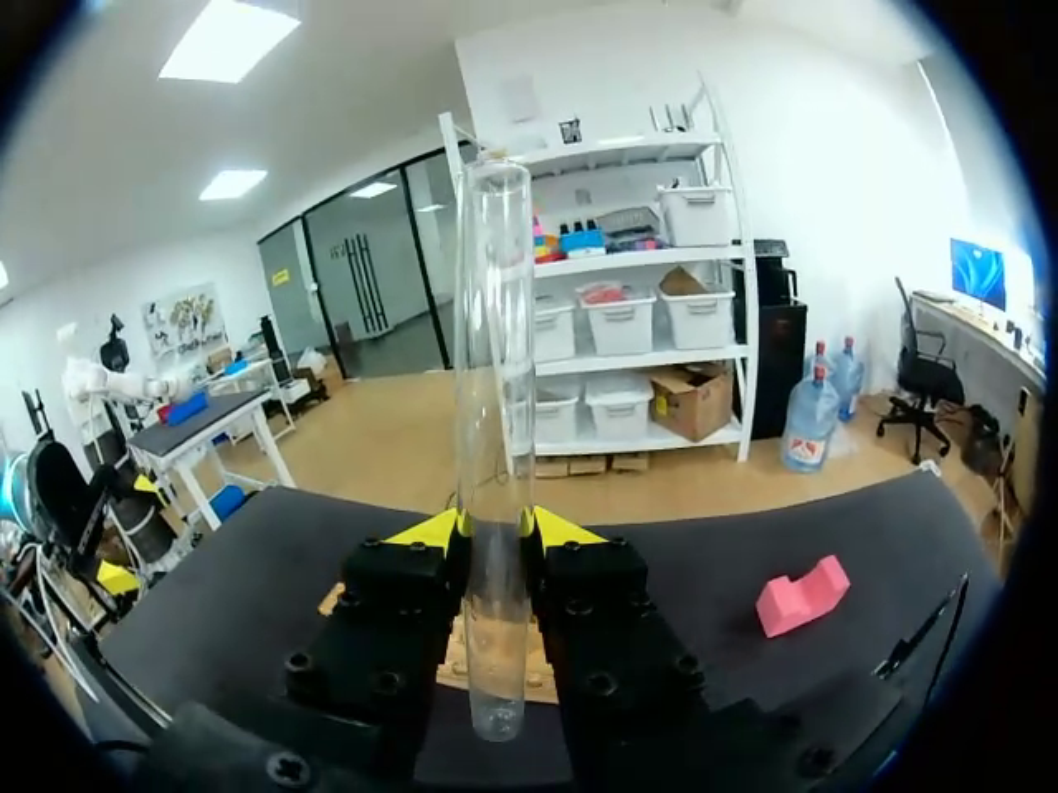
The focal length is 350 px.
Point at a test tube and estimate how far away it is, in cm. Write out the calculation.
Pixel: (491, 413)
Edge pixels: (456, 447), (532, 445)
Size in the image = √((532 − 456)² + (447 − 445)²) = 76 px
Actual size ≈ 2.1 cm
Depth = focal length × actual size / size in the image = 350 × 2.1 / 76 = 9.7 cm
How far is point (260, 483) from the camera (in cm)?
211.1
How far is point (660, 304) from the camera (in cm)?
151.3
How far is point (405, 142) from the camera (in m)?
2.668
